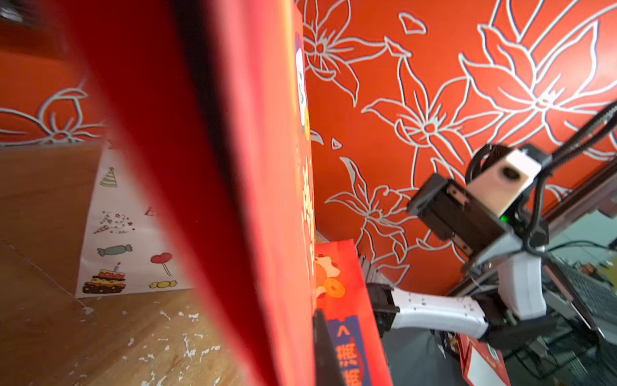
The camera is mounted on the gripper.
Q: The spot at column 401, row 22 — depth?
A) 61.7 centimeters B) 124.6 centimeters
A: A
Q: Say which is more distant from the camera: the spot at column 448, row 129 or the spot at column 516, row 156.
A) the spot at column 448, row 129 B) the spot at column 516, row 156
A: A
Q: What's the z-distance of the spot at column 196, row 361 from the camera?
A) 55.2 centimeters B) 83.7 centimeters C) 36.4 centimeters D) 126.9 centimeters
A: C
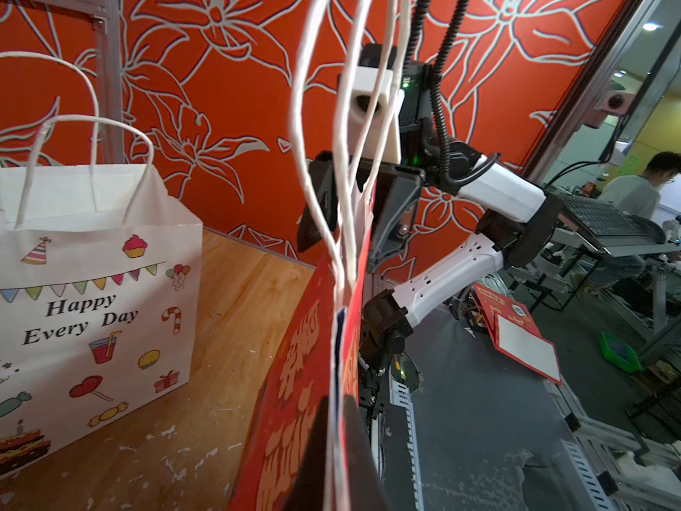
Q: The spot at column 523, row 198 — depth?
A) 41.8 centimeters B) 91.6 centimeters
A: A
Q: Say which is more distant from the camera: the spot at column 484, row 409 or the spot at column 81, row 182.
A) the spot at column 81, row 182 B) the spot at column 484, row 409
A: B
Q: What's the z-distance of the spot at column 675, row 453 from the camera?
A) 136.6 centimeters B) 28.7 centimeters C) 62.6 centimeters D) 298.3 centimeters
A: C
